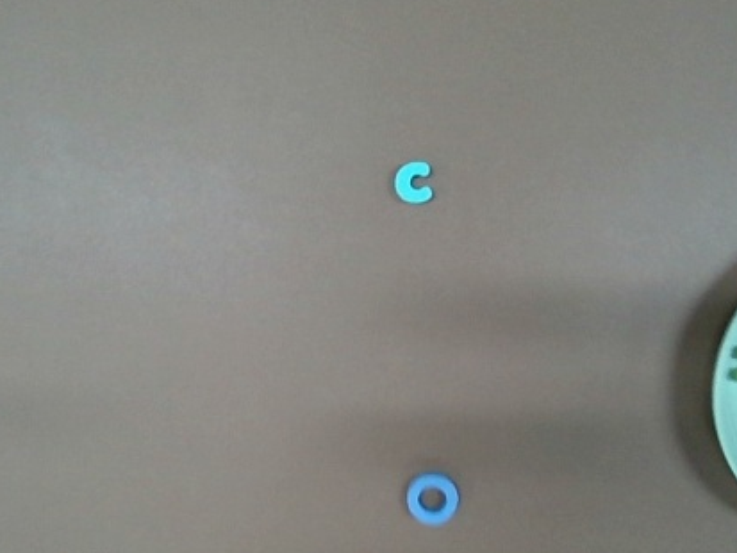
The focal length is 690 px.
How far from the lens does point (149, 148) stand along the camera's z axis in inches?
17.06

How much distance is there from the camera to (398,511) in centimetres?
44.4

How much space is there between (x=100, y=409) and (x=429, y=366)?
21.3cm

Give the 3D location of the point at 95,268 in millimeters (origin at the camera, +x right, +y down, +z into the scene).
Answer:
(-172, -5, 434)

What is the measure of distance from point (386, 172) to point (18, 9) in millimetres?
244

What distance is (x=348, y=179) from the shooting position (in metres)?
0.44

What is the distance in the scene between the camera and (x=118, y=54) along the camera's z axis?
0.43 meters

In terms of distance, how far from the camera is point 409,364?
0.44 metres

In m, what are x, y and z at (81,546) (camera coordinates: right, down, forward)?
(-0.190, 0.178, 0.439)

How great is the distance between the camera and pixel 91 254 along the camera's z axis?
0.43 m

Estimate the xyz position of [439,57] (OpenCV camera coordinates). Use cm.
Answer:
(4.4, -13.3, 43.7)

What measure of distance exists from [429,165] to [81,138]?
216 mm

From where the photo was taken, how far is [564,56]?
1.442 feet

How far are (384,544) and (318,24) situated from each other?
0.33 m

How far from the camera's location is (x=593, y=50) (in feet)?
1.44

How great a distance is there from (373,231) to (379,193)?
0.077 ft

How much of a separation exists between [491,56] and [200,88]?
18.0 cm

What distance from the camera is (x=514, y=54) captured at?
0.44 metres
